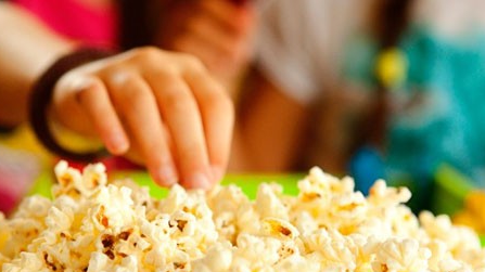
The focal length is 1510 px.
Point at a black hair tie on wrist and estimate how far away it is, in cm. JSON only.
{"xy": [46, 96], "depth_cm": 83.6}
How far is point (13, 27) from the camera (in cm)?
102.8
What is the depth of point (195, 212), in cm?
60.1
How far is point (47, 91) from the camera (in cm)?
83.5
